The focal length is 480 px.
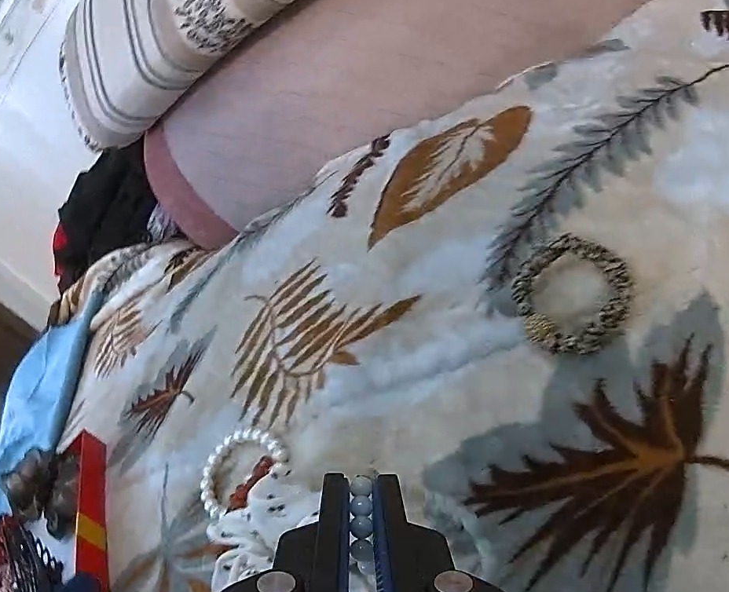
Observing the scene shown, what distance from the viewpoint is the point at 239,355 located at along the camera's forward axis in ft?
1.205

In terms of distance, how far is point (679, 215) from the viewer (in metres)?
0.198

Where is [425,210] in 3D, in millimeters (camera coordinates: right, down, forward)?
(43, -61, 336)

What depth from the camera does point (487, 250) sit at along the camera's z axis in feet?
0.896

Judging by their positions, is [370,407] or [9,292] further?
[9,292]

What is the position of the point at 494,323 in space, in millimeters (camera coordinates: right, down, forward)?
(65, 13, 235)

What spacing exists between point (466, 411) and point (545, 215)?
0.125m

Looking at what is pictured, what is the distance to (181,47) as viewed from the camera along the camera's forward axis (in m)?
0.441

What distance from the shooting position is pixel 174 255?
0.657 metres

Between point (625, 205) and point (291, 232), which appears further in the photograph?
point (291, 232)

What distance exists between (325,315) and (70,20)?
2.097 ft

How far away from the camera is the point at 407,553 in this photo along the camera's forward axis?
0.280ft

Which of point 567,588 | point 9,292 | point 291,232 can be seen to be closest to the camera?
point 567,588

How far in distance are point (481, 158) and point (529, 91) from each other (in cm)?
10.0

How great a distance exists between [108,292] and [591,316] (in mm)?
716

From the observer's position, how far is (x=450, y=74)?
455 mm

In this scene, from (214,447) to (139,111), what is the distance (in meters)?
0.425

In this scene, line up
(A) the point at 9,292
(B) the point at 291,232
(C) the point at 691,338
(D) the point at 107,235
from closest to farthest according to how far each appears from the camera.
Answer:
(C) the point at 691,338, (B) the point at 291,232, (D) the point at 107,235, (A) the point at 9,292

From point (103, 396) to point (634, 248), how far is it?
0.555 metres

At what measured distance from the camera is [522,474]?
6.91 inches

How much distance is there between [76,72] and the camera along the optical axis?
52.2 centimetres

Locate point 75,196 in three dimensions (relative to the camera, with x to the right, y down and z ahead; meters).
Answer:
(-0.552, -0.211, 0.805)

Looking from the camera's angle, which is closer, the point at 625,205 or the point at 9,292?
the point at 625,205
